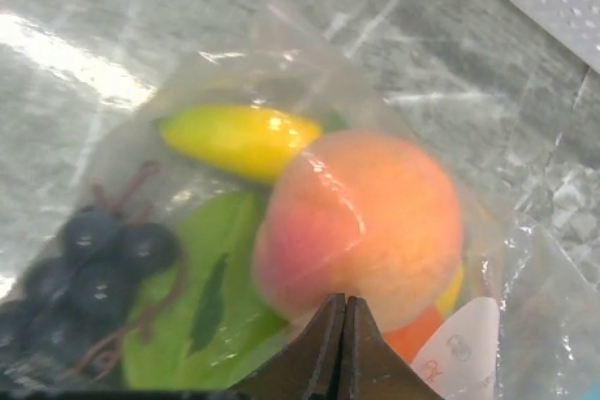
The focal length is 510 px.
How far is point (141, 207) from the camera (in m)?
0.209
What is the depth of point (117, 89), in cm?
20.6
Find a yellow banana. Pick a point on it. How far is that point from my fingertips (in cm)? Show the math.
Where the fingertips would meet: pixel (348, 307), depth ≈ 14.9 cm
Yellow banana: pixel (234, 140), depth ≈ 19.4 cm
Ahead = object depth - fingertip depth = 19.4 - 14.9 = 4.5 cm
Right of the fingertips ≈ -4.5 cm
Down from the fingertips ≈ -5.8 cm
Straight-line distance = sqrt(ahead^2 + right^2 + down^2) = sqrt(4.5^2 + (-4.5)^2 + (-5.8)^2) = 8.6 cm
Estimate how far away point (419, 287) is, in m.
0.169
